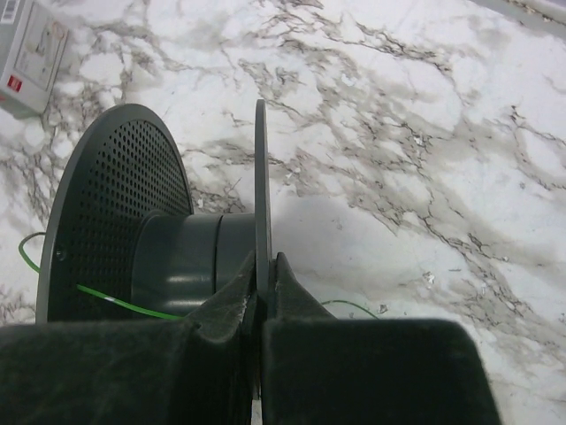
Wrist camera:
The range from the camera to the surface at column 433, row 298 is 27 cm.
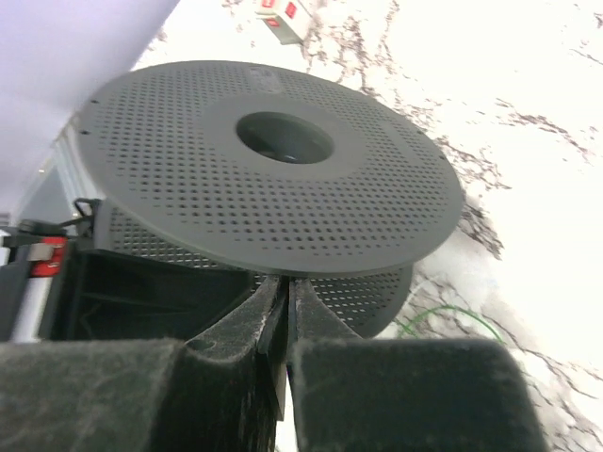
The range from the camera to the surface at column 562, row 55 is 29 cm.
